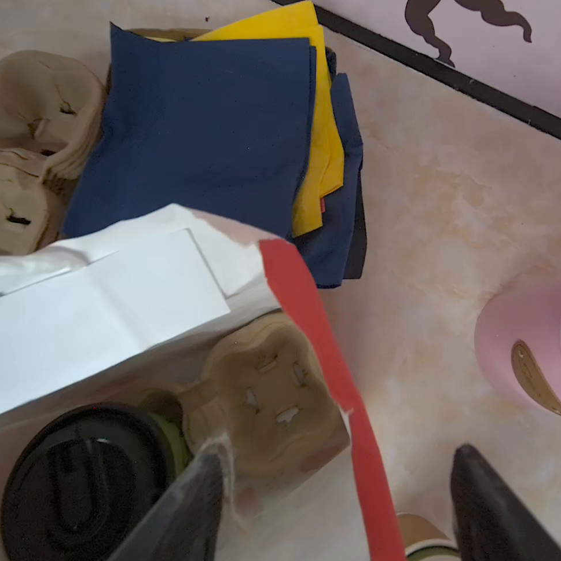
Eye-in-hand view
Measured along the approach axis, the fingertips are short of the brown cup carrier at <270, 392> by 194 mm.
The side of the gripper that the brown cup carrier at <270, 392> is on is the left.
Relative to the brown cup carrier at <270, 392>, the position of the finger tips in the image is lower.
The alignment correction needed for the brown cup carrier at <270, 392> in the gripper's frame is 54 mm left and 177 mm down.
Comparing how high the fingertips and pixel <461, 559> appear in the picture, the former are higher.
